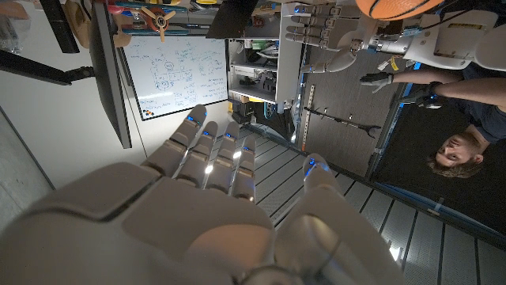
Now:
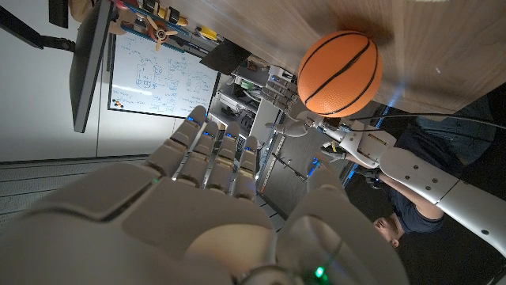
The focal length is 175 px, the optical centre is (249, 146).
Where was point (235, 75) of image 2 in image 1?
[243, 39]
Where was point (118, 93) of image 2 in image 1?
[146, 103]
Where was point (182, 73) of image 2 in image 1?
[192, 60]
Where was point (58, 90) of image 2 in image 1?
[100, 119]
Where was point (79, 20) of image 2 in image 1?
[88, 46]
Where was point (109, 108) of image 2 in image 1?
[143, 119]
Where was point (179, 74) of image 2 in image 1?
[190, 62]
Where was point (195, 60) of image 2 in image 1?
[200, 40]
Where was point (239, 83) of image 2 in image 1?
[250, 46]
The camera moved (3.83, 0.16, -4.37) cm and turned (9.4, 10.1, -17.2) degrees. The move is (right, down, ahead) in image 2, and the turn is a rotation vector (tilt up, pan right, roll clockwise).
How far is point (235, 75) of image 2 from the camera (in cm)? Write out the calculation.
Same point in image 1: (243, 39)
Lens distortion: small, but non-square pixels can throw off triangulation
Estimated depth ~ 245.2 cm
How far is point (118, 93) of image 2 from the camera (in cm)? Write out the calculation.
Same point in image 1: (146, 103)
Lens distortion: small
With the camera's turn undone = (146, 103) rotated by (-9.4, -10.1, 17.2) degrees = (121, 94)
Parallax in x = 121 - 118 = 3 px, too small to triangulate
Estimated depth ~ 185.5 cm
